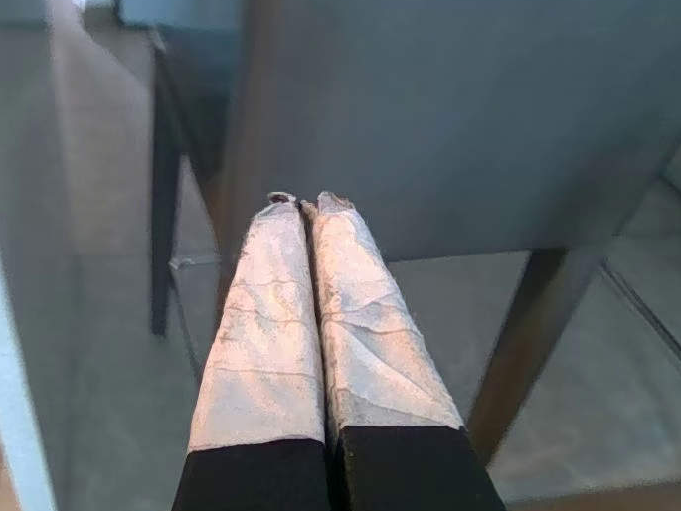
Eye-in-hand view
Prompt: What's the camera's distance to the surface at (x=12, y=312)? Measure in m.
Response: 0.535 meters

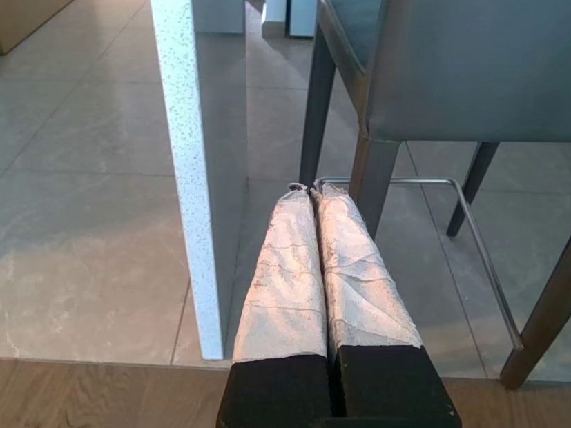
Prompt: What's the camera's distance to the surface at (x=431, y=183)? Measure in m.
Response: 1.299 meters

